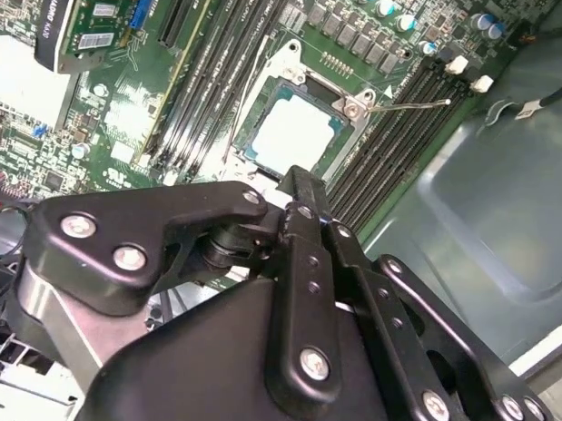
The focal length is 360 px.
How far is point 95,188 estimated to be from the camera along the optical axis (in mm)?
260

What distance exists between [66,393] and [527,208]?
0.980ft

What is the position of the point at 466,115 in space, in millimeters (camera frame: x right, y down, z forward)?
(123, -63, 237)

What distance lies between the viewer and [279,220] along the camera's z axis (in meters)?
0.12

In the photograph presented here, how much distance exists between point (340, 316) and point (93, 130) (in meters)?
0.22

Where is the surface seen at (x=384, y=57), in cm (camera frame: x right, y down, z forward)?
(6.4, -9.4, 22.0)

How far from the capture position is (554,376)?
5.09 inches

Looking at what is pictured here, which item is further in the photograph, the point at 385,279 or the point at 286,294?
the point at 385,279

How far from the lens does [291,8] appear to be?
0.21 metres

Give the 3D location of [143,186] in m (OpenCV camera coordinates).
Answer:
(-0.100, -0.018, 0.259)

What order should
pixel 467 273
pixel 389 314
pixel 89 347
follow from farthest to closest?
1. pixel 467 273
2. pixel 389 314
3. pixel 89 347

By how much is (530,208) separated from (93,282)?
0.18 meters

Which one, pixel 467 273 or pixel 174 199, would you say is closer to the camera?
pixel 174 199

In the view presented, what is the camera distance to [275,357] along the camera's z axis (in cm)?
6.2

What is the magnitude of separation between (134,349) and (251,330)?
2.3 cm

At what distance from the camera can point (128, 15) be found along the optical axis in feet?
0.63

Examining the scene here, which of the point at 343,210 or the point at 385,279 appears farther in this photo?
the point at 343,210

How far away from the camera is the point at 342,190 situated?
0.854ft

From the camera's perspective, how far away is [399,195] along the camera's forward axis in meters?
0.26

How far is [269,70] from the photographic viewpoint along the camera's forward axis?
22.3 centimetres

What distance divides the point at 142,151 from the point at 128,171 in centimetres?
4.5

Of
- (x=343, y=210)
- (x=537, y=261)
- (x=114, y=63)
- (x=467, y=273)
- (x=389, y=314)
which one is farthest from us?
(x=343, y=210)

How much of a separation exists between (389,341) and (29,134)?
26.7 cm
